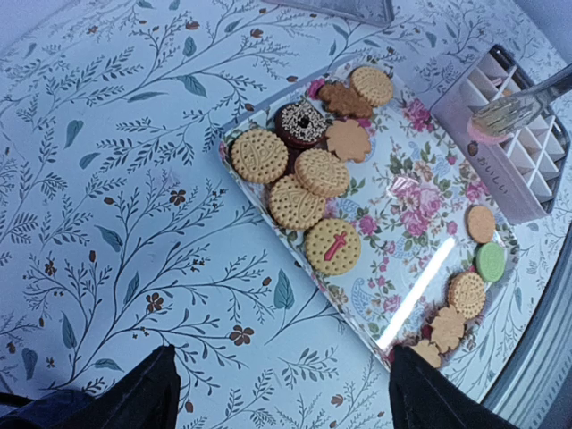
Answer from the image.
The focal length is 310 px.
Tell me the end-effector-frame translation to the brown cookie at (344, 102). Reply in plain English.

Measured from the fingertips in the gripper's frame, the brown cookie at (344, 102) lies 0.058 m right, 0.062 m up and 0.234 m forward.

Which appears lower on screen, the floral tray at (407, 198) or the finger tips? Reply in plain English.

The finger tips are lower in the image.

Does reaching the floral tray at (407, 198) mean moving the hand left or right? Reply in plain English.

The side of the gripper that the floral tray at (407, 198) is on is the right.

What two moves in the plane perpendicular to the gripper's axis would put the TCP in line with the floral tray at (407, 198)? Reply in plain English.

The in-plane displacement from the gripper axis to the floral tray at (407, 198) amounts to 0.119 m right and 0.022 m down.

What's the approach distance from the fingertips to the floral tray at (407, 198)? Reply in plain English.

The axial distance from the jaws to the floral tray at (407, 198) is 0.194 m.

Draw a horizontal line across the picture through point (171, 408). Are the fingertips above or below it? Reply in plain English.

The fingertips appear above point (171, 408) in the picture.

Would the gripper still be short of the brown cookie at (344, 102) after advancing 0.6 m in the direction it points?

no

